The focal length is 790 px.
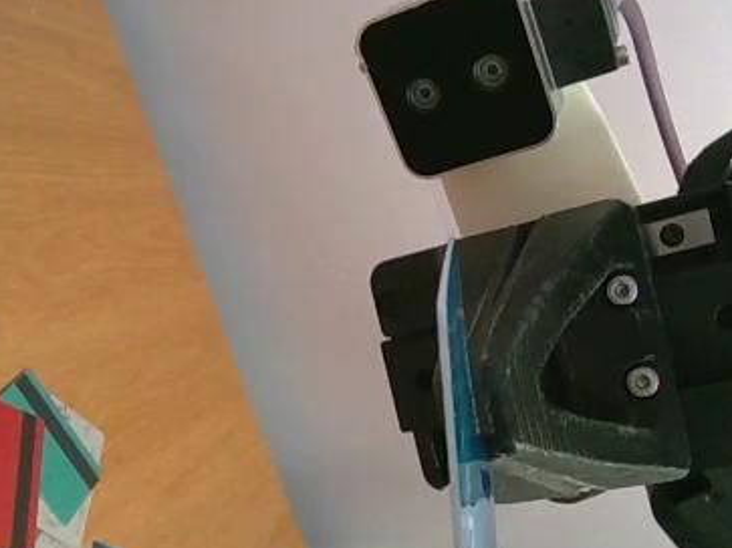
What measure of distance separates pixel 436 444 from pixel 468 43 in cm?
10.4

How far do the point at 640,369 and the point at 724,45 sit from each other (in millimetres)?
581

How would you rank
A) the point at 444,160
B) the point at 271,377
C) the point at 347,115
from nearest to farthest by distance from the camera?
the point at 444,160 → the point at 347,115 → the point at 271,377

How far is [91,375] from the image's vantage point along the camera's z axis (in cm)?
56.3

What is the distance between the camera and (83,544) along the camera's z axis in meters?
0.50

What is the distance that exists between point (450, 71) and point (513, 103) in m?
0.02

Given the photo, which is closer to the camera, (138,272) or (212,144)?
(138,272)

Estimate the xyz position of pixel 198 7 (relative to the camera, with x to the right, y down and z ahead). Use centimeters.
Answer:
(-15.1, -24.5, 76.7)

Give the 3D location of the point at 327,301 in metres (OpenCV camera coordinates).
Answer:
(-0.035, 0.027, 0.773)

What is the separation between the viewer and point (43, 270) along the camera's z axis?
21.86 inches

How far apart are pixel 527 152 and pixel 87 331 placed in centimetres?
44.6

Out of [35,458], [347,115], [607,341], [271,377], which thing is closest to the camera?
[607,341]

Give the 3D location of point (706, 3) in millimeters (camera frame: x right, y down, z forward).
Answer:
(288, -229, 651)

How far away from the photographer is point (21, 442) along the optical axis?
480 mm

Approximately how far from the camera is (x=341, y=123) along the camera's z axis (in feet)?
2.45

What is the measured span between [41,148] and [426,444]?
475 mm

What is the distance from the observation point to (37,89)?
24.32 inches

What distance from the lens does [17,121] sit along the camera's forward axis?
583 mm

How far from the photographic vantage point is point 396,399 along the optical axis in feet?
0.71

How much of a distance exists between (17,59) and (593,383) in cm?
55.6

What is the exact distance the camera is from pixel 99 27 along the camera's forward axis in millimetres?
732

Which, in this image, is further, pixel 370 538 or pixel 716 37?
pixel 370 538

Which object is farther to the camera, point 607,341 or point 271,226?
point 271,226
